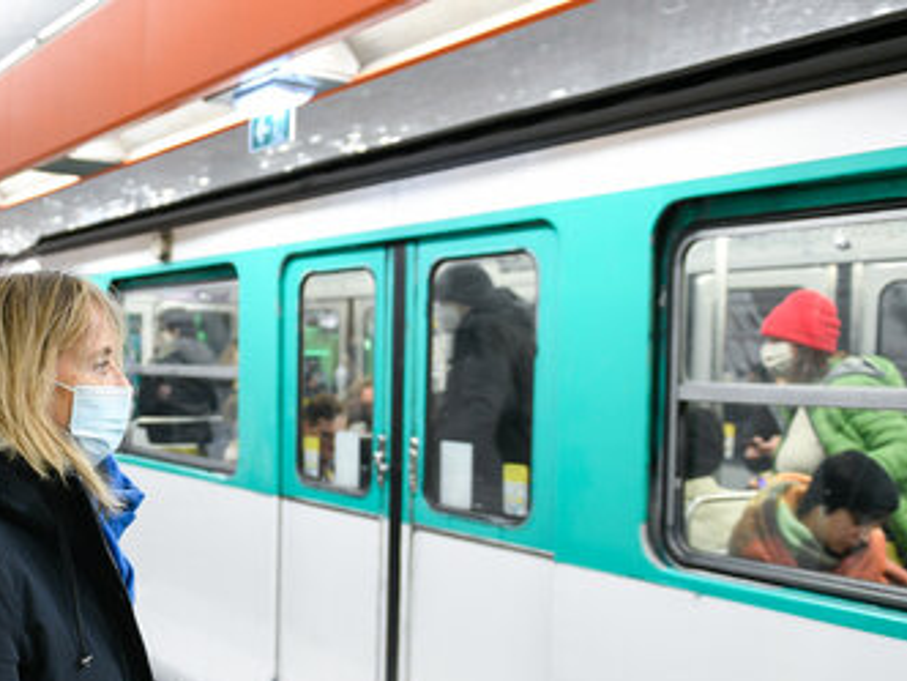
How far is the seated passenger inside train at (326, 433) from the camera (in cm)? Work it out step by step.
Opposite edges: (327, 392), (325, 485)
Real size ≈ 31.6 cm
Size in pixels = sqrt((327 - 325)^2 + (485 - 392)^2) = 93 px
Focal length ≈ 1240 px
Distance from the camera = focal length * real size / size in pixels = 1240 * 31.6 / 93 = 421.3 cm
